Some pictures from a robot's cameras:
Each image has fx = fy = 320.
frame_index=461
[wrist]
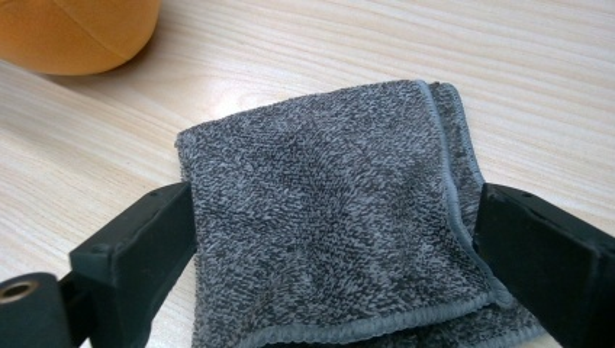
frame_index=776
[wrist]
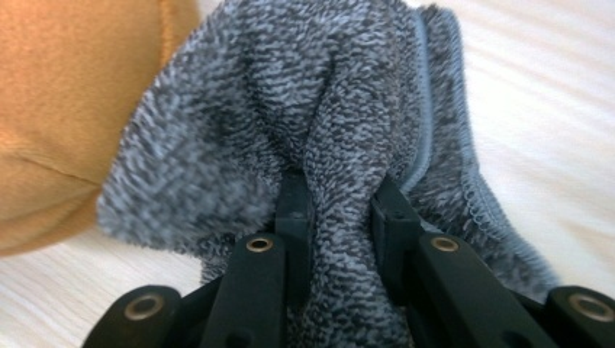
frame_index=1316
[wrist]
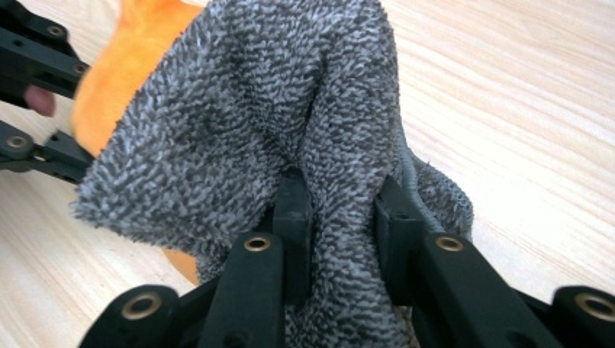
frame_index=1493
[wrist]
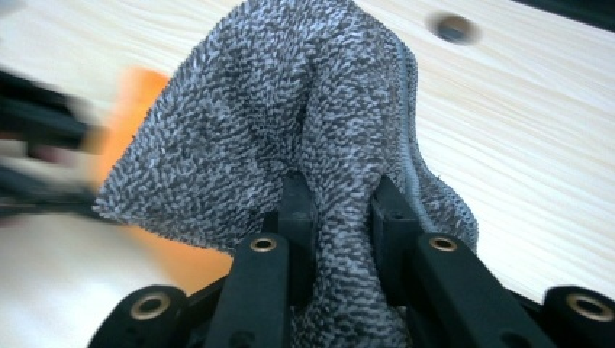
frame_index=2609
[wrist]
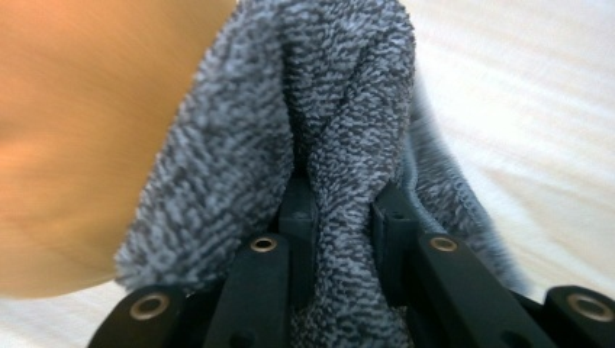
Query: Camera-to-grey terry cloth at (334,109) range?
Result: About 86 mm
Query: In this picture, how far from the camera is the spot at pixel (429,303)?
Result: About 62 mm
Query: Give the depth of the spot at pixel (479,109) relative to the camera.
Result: About 134 mm
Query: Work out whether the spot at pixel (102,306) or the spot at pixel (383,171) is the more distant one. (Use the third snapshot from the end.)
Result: The spot at pixel (102,306)
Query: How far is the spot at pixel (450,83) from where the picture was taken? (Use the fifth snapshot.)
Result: About 136 mm
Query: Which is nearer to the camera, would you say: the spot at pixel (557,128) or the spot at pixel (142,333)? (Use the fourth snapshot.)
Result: The spot at pixel (142,333)
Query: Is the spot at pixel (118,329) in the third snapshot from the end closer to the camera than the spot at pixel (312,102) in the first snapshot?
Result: Yes
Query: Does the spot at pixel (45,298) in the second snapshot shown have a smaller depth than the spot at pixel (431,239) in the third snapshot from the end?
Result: No
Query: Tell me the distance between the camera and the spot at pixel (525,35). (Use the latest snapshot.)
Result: About 142 mm
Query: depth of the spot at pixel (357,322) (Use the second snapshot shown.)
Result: About 70 mm
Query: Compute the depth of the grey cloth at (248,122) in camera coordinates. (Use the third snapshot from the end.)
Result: About 90 mm
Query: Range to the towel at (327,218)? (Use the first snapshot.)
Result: About 114 mm
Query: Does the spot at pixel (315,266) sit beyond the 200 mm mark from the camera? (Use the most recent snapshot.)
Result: No
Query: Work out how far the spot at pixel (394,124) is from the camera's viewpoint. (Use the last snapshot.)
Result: About 85 mm
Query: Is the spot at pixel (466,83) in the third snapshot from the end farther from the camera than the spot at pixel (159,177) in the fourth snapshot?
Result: Yes
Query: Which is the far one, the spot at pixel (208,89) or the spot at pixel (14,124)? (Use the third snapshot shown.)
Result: The spot at pixel (14,124)
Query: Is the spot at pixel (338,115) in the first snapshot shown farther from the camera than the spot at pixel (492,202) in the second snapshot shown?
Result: Yes
